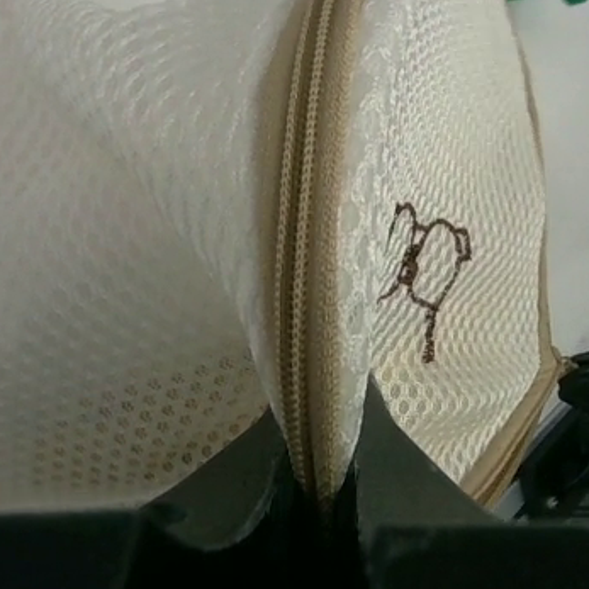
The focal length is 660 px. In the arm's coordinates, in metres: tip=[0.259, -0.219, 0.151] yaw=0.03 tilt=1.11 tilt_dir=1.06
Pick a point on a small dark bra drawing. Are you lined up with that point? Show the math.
Small dark bra drawing: at (430, 299)
Where the gripper would land, going straight down: (74, 327)
Error right in the image ≈ 0.023 m
Error up in the image ≈ 0.013 m
Image right, in the arm's axes = (cos(yaw), sin(yaw)) = (cos(0.03), sin(0.03)) = (1.000, 0.030)
Image up, in the arm's axes = (-sin(yaw), cos(yaw)) = (-0.030, 1.000)
Move = error right · image right + error up · image up = 0.023 · (1.000, 0.030) + 0.013 · (-0.030, 1.000) = (0.023, 0.014) m
Target = tip + move = (0.259, -0.219) + (0.023, 0.014) = (0.282, -0.205) m
Distance to move = √(0.023² + 0.014²) = 0.027 m
Lined up (within 0.02 m)? 0.027 ≥ 0.02, so no
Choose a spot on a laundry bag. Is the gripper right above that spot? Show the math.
Laundry bag: at (124, 231)
Where the gripper would land, going straight down: (74, 327)
Error right in the image ≈ -0.041 m (as if seen from straight overhead; perspective puts the point's pixel right of the landing spot)
Error up in the image ≈ 0.028 m
Image right, in the arm's axes = (cos(yaw), sin(yaw)) = (cos(0.03), sin(0.03)) = (1.000, 0.030)
Image up, in the arm's axes = (-sin(yaw), cos(yaw)) = (-0.030, 1.000)
Move = error right · image right + error up · image up = -0.041 · (1.000, 0.030) + 0.028 · (-0.030, 1.000) = (-0.042, 0.027) m
Target = tip + move = (0.259, -0.219) + (-0.042, 0.027) = (0.217, -0.192) m
Distance to move = √((-0.042)² + 0.027²) = 0.050 m
Lined up (within 0.02 m)? 0.050 ≥ 0.02, so no
